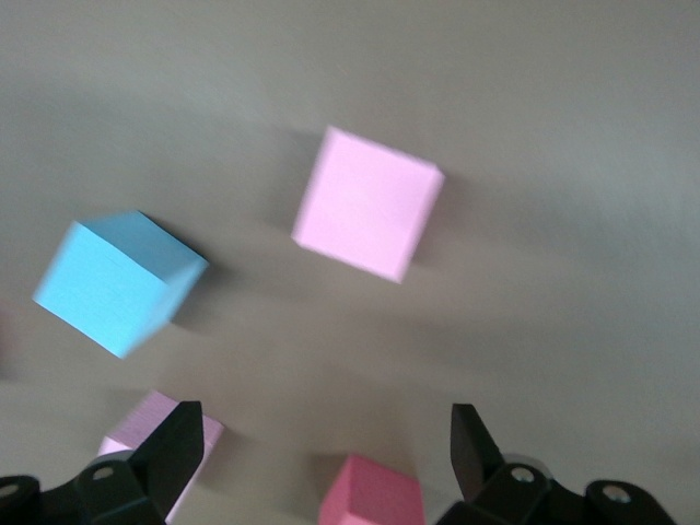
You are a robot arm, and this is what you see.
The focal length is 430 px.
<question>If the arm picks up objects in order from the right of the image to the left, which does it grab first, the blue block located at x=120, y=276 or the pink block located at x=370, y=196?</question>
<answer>the pink block</answer>
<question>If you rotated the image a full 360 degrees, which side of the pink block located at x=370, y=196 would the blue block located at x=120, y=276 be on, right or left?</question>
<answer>left</answer>
